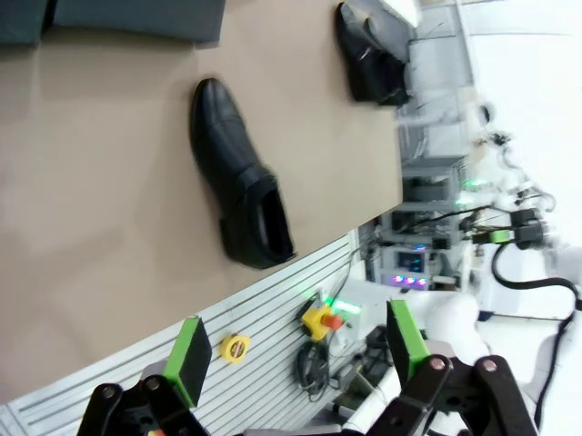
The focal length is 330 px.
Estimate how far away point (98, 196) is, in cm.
32.7
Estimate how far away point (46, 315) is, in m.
0.280
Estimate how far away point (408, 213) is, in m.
2.779
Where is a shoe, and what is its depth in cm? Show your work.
Position in the image: (253, 222)
Edges: (205, 79), (267, 267)
Apparent span = √((267 − 205)² + (267 − 79)²) = 198 px
True span ≈ 26.2 cm
Depth = focal length × true span / apparent span = 330 × 26.2 / 198 = 43.7 cm
